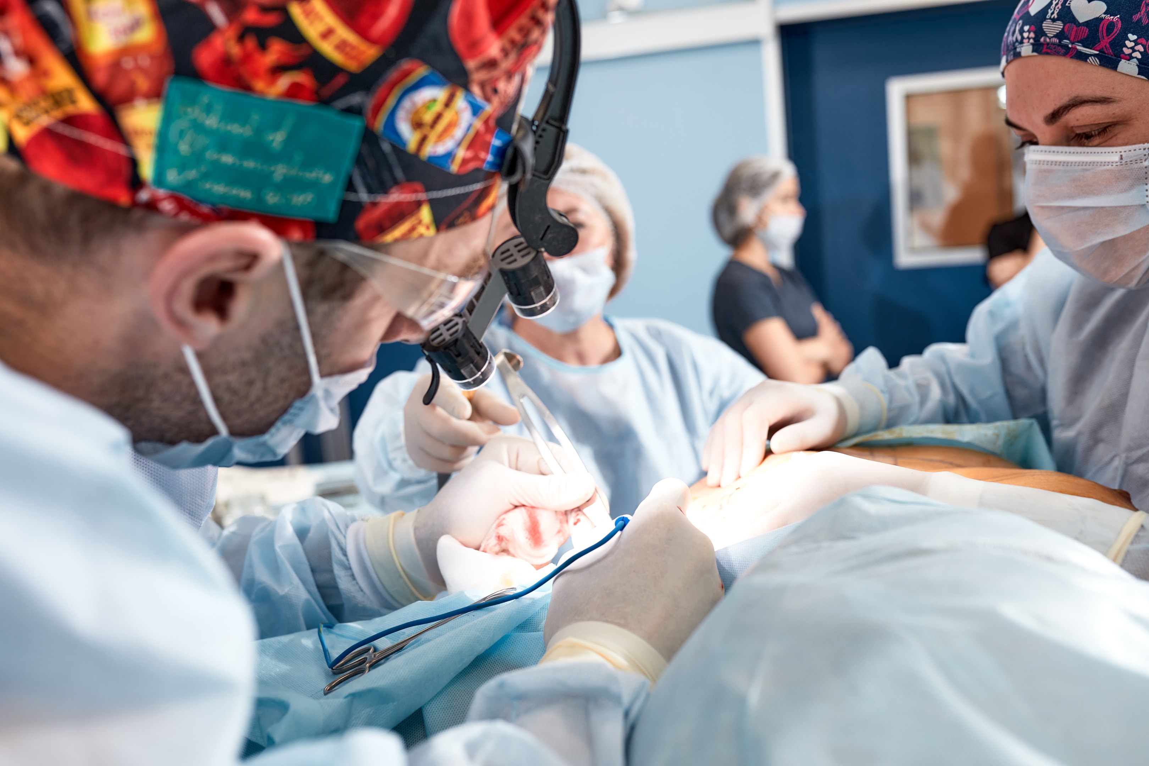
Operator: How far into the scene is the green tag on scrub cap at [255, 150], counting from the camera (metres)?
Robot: 0.45 metres
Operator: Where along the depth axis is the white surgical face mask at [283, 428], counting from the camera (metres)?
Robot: 0.55 metres
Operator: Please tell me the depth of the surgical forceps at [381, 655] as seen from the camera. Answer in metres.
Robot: 0.61 metres
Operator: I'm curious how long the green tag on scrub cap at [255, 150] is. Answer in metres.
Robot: 0.09 metres
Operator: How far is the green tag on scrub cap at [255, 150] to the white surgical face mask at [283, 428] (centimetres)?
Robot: 16 centimetres
